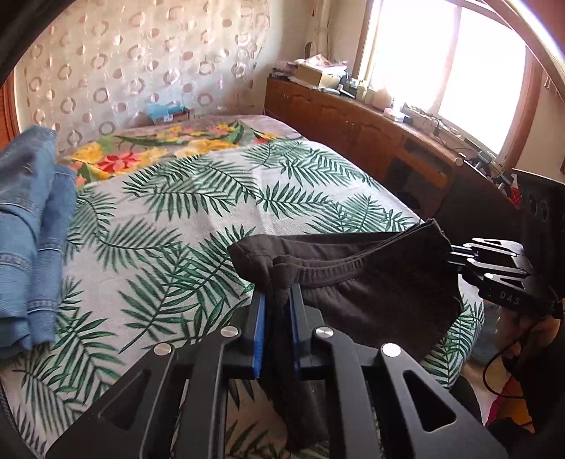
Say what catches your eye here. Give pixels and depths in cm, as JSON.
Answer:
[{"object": "palm-leaf cover", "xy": [184, 226], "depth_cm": 22.5}, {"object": "wooden sideboard", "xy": [371, 131], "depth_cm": 119.7}]

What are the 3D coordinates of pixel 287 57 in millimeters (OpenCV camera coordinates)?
(104, -1836, 1654)

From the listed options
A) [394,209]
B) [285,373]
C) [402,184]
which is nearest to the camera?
[285,373]

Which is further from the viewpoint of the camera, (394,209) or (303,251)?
(394,209)

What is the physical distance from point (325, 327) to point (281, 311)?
0.031m

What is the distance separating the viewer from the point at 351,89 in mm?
1436

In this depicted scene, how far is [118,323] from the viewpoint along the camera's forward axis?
0.139 m

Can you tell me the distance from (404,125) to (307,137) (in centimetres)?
82.4

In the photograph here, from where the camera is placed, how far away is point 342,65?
4.552 feet

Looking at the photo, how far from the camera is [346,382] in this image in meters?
0.051

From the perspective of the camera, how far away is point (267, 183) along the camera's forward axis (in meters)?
0.303

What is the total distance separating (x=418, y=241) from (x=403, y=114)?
58.17 inches

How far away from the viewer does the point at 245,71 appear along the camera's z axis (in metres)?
1.570

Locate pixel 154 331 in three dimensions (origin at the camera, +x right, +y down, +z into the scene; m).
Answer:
(-0.099, 0.075, 0.146)

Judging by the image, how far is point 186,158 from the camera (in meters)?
0.323

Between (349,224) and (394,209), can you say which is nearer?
(349,224)

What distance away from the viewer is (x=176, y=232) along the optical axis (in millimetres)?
218

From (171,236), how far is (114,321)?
0.108 meters
